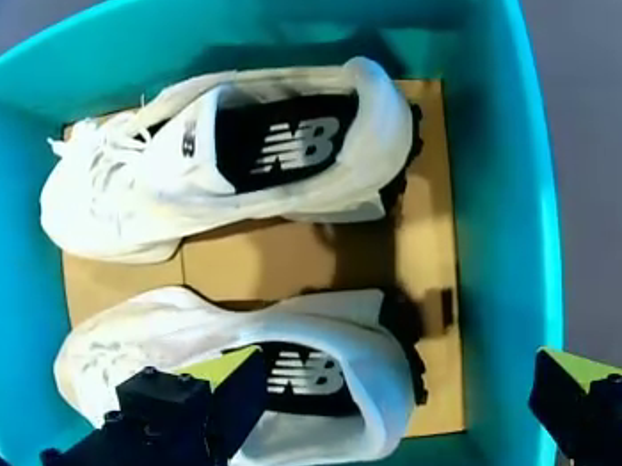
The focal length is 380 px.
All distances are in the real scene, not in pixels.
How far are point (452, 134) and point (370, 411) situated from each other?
7.49 inches

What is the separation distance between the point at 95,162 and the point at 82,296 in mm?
170

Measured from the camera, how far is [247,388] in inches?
4.04

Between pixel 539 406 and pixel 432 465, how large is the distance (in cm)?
17.8

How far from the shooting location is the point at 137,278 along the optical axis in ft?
0.97

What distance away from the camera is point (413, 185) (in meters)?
0.26

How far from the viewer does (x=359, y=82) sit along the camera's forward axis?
5.81 inches

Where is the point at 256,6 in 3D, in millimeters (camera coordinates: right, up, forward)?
(-34, 115, 169)

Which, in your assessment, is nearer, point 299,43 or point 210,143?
point 210,143

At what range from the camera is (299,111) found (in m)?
0.23

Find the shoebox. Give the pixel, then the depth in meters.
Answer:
[521, 241], 0.143 meters

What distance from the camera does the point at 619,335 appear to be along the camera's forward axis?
0.24 meters

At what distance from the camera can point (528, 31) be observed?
0.25 m

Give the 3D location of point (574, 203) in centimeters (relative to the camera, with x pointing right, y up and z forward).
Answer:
(20.9, 2.2, 24.6)

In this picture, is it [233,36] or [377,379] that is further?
[233,36]

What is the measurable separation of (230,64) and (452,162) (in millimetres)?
173

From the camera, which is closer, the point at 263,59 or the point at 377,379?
the point at 377,379

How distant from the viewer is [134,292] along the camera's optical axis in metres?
0.30
